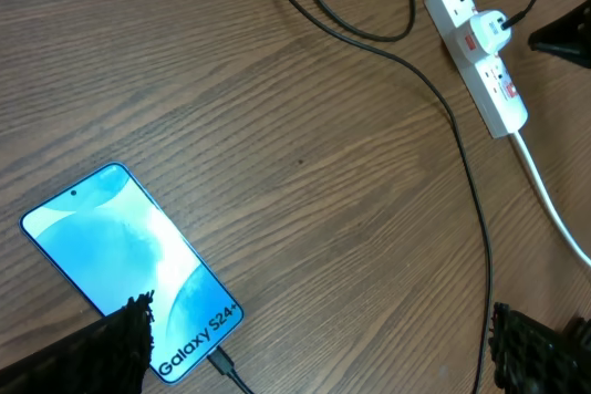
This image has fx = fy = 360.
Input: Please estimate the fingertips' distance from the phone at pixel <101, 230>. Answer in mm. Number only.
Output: 224
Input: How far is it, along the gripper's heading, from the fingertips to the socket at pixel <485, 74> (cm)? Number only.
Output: 40.0
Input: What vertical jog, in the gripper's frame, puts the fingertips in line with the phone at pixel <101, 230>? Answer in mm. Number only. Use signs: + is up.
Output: -61
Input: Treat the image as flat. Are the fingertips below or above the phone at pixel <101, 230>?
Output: below
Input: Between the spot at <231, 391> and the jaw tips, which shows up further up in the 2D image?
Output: the jaw tips
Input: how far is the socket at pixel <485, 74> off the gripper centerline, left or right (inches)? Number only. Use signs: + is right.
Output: 7.9
